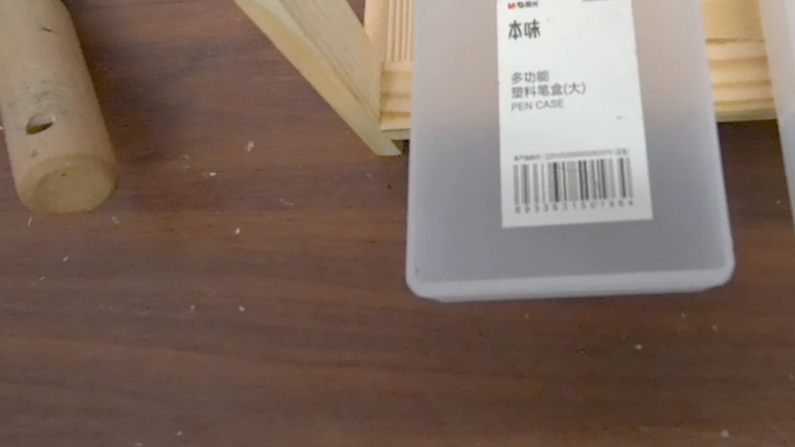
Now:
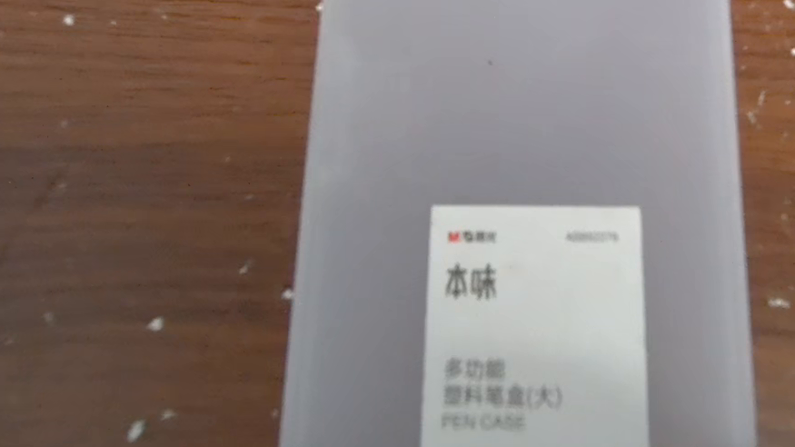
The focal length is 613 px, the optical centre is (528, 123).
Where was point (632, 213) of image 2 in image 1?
moved
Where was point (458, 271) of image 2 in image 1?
moved
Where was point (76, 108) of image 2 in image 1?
out of view
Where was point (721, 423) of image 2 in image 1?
moved
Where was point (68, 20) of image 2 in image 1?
out of view
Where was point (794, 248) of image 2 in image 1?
out of view
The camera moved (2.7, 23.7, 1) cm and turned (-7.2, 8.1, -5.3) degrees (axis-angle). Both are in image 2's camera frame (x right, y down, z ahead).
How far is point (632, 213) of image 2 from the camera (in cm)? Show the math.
Match in image 1: it moved, so can't triangulate
Depth by eye ≈ 9.4 cm
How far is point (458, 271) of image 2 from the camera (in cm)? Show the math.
Match in image 1: it moved, so can't triangulate
Depth by eye ≈ 9.0 cm
